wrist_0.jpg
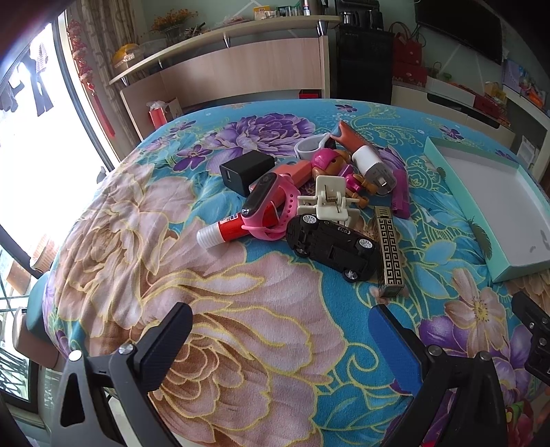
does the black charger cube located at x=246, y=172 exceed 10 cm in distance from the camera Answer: Yep
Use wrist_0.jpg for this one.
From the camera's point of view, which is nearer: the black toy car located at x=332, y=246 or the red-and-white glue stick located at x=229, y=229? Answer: black toy car
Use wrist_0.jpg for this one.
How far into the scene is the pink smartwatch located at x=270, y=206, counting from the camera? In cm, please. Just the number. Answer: 16.8
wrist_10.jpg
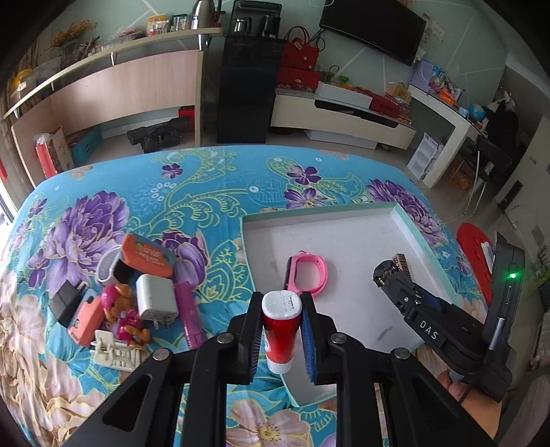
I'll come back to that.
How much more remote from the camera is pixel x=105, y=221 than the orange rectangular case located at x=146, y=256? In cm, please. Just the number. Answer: 4.6
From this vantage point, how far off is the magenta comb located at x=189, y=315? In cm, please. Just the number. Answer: 20.3
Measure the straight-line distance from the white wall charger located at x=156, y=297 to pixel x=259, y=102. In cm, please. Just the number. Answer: 122.6
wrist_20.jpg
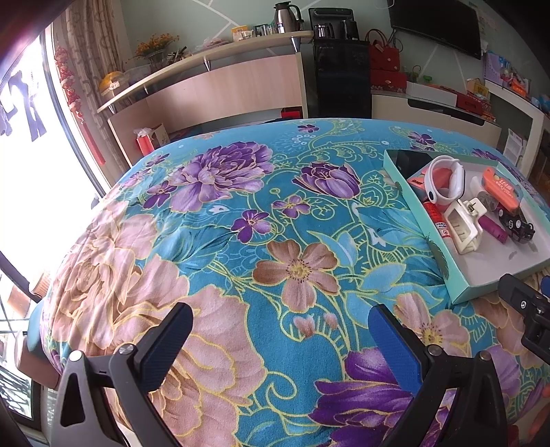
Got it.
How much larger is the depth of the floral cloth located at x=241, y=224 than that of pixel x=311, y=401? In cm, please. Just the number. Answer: 12.2
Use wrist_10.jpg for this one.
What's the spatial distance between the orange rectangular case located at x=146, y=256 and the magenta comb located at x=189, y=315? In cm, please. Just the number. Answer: 8.3
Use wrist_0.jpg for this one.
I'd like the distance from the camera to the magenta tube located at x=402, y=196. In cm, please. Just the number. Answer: 19.1
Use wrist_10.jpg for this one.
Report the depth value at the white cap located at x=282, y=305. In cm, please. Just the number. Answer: 10.1
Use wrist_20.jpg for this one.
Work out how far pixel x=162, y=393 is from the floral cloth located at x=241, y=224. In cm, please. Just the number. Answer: 19.4
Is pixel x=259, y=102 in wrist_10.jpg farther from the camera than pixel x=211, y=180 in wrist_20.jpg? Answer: Yep
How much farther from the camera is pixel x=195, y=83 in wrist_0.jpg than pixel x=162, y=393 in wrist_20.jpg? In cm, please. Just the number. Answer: 103.8
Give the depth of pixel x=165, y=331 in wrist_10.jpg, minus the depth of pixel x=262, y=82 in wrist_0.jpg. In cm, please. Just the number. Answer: -96.5
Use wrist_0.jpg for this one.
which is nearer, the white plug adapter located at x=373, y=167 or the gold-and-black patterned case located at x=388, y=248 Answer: gold-and-black patterned case
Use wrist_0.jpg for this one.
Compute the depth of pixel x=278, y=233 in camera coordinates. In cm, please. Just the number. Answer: 17.6
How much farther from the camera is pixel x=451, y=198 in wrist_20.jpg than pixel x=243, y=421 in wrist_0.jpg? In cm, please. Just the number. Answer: 6.2
